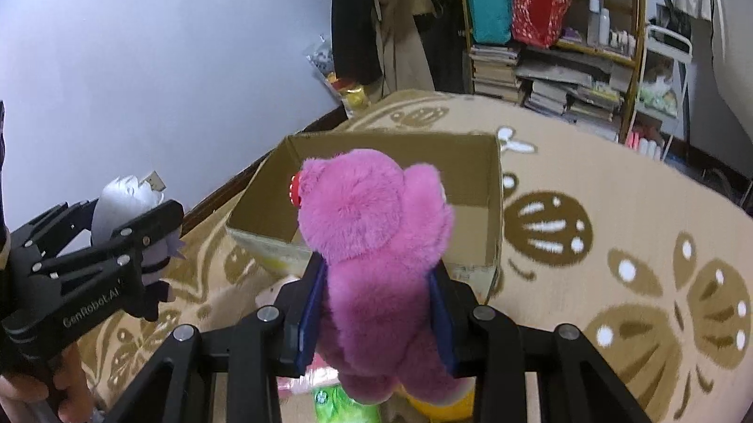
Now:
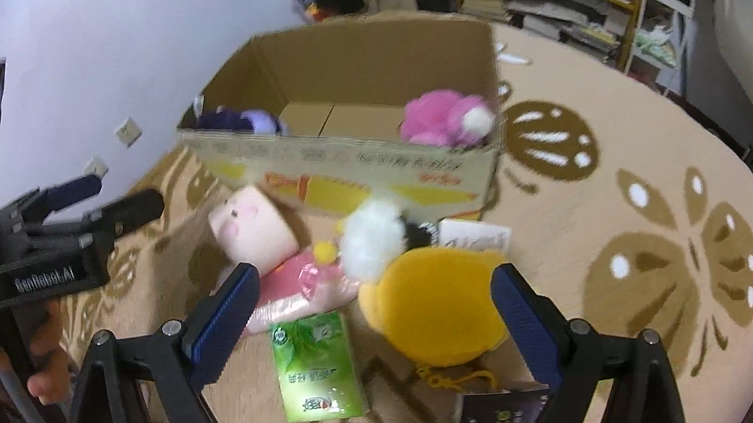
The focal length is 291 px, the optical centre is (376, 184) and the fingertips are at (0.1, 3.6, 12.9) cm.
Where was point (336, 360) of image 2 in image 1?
[367, 416]
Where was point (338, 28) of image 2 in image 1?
[364, 136]
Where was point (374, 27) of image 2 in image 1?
[396, 138]
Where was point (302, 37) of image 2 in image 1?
[331, 140]
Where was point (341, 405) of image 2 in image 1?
out of view
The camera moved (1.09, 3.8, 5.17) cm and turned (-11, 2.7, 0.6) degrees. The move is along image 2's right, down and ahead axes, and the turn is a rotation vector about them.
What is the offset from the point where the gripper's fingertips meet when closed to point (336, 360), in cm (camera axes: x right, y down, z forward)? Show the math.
Match in image 1: (367, 416)
Lens distortion: too large to triangulate
Depth ~ 15.5 cm
Right of the camera ~ -2.4 cm
Down from the camera ~ 10.9 cm
Offset = (right, down, depth) - fingertips = (-2.4, 10.9, 15.5) - (0.1, 3.6, 12.9) = (-2.5, 7.3, 2.6) cm
Between the fingers? no
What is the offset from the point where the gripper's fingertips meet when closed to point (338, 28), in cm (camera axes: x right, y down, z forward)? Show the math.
Match in image 1: (364, 136)
Lens distortion: too large to triangulate
Depth ~ 24.1 cm
Right of the camera ~ -3.5 cm
Down from the camera ~ -14.5 cm
Offset = (right, down, depth) - fingertips = (-3.5, -14.5, 24.1) - (0.1, 3.6, 12.9) = (-3.6, -18.1, 11.2) cm
Between the fingers? no
